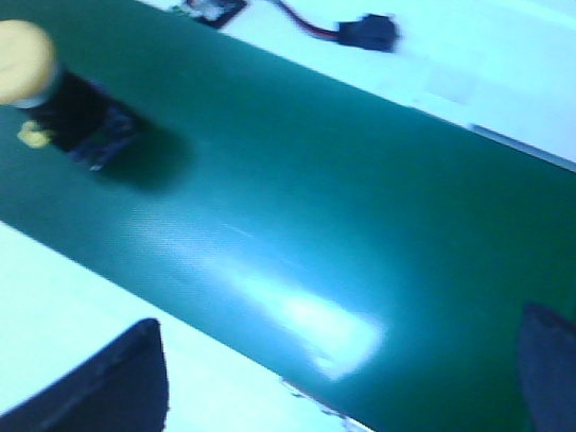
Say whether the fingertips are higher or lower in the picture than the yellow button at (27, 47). Lower
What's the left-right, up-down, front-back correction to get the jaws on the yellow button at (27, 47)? Left: 12.8 centimeters, up: 5.8 centimeters, forward: 12.3 centimeters
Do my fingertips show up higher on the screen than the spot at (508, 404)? Yes
